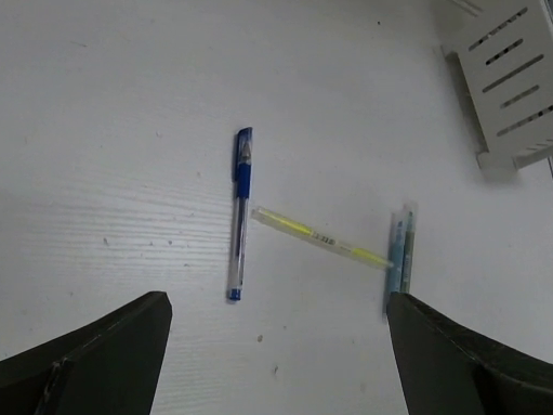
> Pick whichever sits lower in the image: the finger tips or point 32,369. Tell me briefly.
Point 32,369 is lower in the image.
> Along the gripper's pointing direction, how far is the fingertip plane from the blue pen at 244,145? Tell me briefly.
Around 21.1 centimeters forward.
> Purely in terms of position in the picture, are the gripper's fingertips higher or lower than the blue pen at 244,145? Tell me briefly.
In the picture, the gripper's fingertips appear lower than the blue pen at 244,145.
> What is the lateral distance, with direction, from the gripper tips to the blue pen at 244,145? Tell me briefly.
It's 3.5 centimeters to the left.
